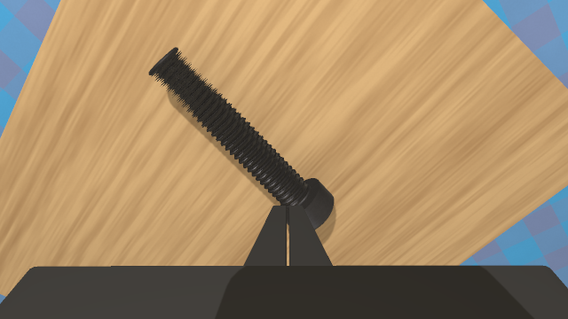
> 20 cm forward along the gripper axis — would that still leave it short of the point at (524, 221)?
no
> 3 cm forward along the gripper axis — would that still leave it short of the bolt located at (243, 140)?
yes
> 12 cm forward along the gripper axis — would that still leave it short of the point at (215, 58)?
no
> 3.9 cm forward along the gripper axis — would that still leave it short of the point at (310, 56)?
yes
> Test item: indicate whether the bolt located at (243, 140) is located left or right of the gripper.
left
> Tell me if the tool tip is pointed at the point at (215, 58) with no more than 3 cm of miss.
no
